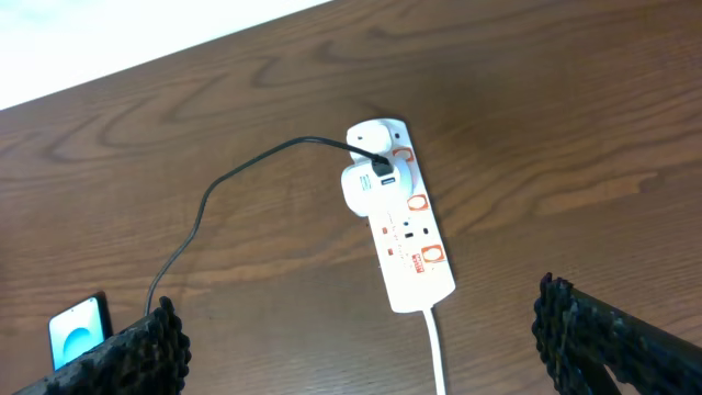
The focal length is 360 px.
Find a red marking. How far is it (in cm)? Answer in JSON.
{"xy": [415, 257], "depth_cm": 34.8}
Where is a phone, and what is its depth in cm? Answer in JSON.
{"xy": [79, 327], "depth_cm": 41.9}
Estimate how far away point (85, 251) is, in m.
0.457
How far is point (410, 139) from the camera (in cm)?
41.1
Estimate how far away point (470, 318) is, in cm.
34.9
